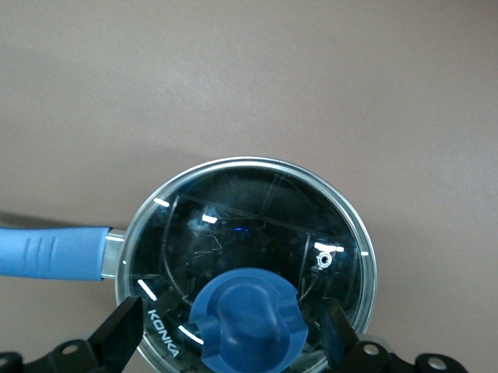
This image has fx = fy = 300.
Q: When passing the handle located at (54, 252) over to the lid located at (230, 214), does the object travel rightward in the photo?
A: Yes
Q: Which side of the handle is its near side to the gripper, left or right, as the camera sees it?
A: Right
